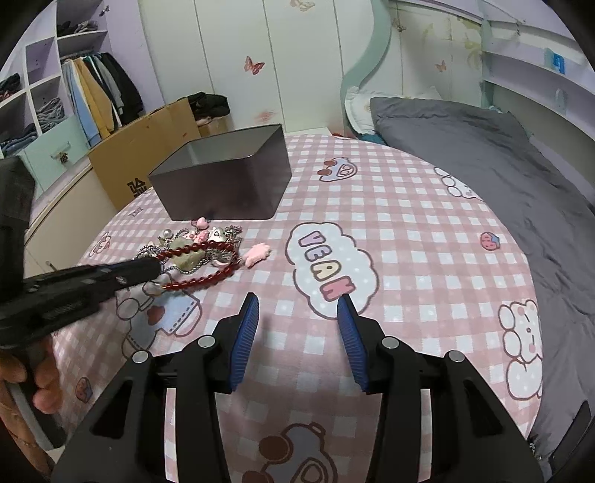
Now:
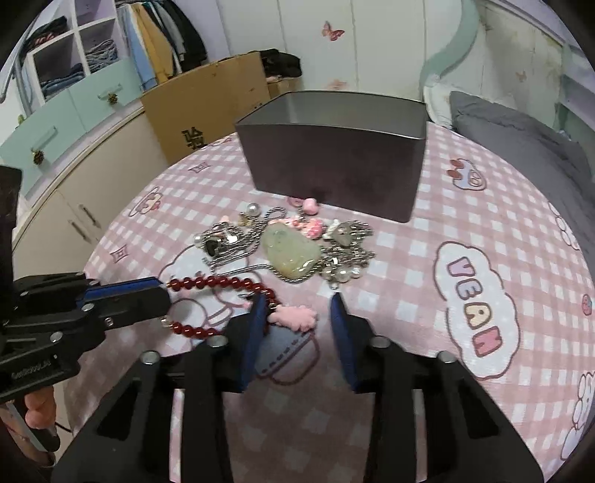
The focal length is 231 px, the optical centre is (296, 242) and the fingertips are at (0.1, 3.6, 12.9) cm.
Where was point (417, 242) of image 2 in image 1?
[275, 229]
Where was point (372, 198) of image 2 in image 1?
[242, 208]
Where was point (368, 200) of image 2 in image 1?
[241, 210]
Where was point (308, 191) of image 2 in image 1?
[202, 213]
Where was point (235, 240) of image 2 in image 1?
[155, 255]
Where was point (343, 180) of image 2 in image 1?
[224, 200]
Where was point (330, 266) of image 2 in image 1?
[211, 257]
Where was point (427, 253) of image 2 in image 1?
[282, 235]
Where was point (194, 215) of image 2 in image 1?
[132, 246]
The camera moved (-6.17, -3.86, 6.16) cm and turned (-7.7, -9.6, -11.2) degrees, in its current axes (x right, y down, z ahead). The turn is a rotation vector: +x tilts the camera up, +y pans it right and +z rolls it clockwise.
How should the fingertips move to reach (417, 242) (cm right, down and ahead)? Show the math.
Match in image 1: (275, 229)
Lens distortion: too large to triangulate
Estimated depth ≈ 14.2 cm
Right of the camera ≈ 8.3 cm
Down from the camera ≈ 0.0 cm
From the fingertips = (right, down, depth) - fingertips = (8.3, 0.0, 14.2) - (0.1, 3.6, 12.9) = (8.2, -3.6, 1.3) cm
Is that point where the fingertips would close? no
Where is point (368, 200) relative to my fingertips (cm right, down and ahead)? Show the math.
Match in image 1: (241, 210)
Lens distortion: too large to triangulate
Estimated depth ≈ 15.6 cm
Right of the camera ≈ 5.1 cm
Down from the camera ≈ -2.9 cm
From the fingertips = (right, down, depth) - fingertips = (5.1, -2.9, 15.6) - (0.1, 3.6, 12.9) = (5.0, -6.5, 2.7) cm
Is that point where the fingertips would close? no
